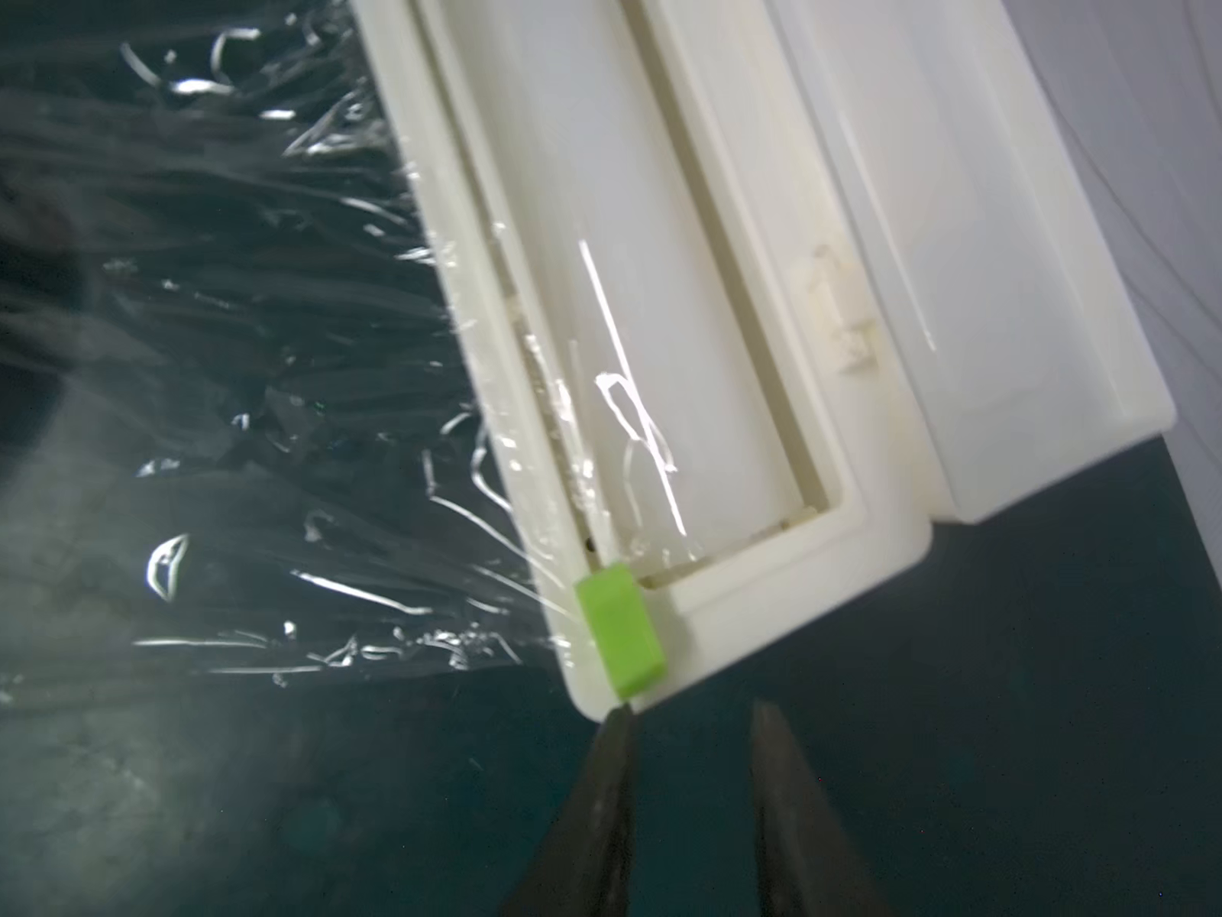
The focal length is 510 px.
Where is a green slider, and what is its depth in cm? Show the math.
Position in the image: (609, 597)
Endpoints: (596, 641), (649, 620)
Apparent size = √((649 - 596)² + (641 - 620)²) = 57 px
True size ≈ 1.1 cm
Distance from the camera = focal length × true size / apparent size = 510 × 1.1 / 57 = 9.8 cm
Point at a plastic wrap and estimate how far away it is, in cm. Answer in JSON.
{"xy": [222, 498], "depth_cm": 15.7}
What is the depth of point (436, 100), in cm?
11.6
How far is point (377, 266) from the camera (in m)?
0.180
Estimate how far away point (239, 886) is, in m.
0.144
